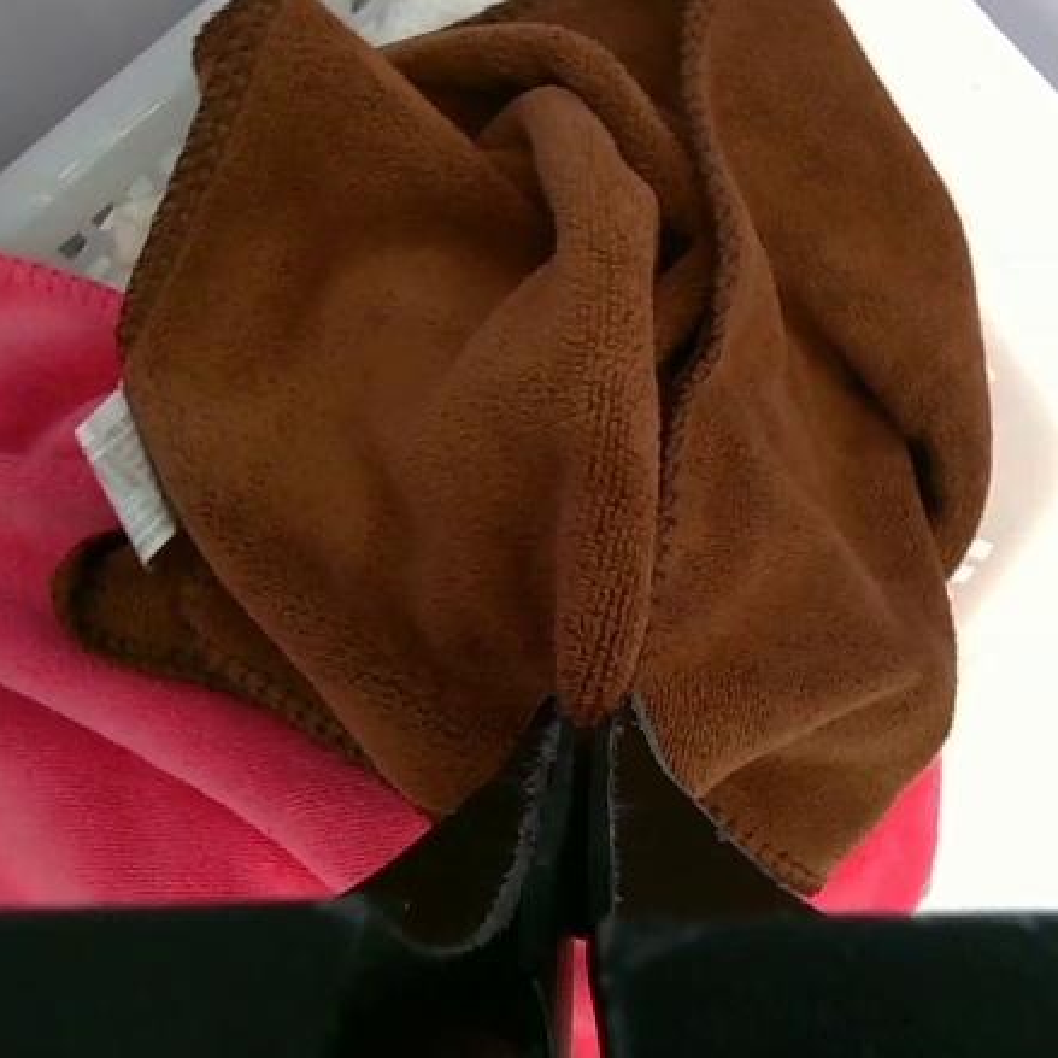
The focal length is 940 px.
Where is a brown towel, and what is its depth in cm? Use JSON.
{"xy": [550, 345], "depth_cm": 14.6}
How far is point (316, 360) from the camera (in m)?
0.178
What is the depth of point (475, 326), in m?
0.178
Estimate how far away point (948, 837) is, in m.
0.415
